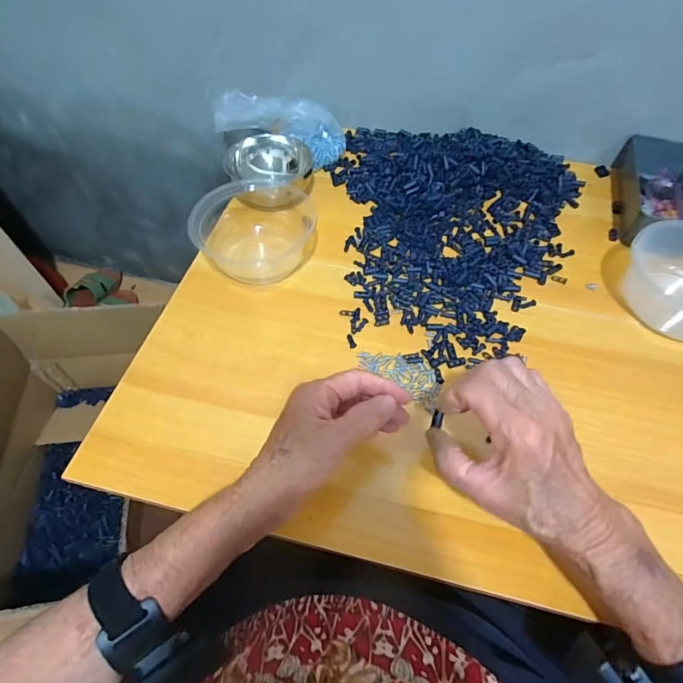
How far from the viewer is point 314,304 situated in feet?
1.55

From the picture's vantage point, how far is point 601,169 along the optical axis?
0.62m

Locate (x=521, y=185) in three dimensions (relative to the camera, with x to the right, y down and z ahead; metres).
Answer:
(0.245, -0.212, 0.579)

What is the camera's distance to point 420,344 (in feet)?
1.45

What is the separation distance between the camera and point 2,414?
0.73 metres

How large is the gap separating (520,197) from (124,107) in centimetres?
66.0

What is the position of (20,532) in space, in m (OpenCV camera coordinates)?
(-0.557, 0.331, 0.739)

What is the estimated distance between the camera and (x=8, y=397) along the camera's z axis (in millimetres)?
753

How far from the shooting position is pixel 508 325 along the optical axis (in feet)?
1.50

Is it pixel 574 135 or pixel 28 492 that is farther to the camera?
pixel 28 492

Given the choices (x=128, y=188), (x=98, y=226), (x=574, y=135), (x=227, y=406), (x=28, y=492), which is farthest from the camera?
(x=98, y=226)

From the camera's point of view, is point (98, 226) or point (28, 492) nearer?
point (28, 492)

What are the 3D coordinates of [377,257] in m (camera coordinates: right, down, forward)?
(0.043, -0.100, 0.510)

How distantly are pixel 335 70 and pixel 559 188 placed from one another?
363mm

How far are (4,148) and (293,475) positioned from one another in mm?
1043

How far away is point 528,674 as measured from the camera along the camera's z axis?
12.91 inches

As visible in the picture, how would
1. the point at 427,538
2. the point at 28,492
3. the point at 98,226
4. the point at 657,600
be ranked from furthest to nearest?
1. the point at 98,226
2. the point at 28,492
3. the point at 427,538
4. the point at 657,600

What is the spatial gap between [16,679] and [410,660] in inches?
8.83

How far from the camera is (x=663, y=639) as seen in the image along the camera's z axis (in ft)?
0.82

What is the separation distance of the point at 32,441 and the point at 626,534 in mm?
938

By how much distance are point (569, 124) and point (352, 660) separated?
69.8 cm

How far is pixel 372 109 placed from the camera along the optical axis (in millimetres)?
655
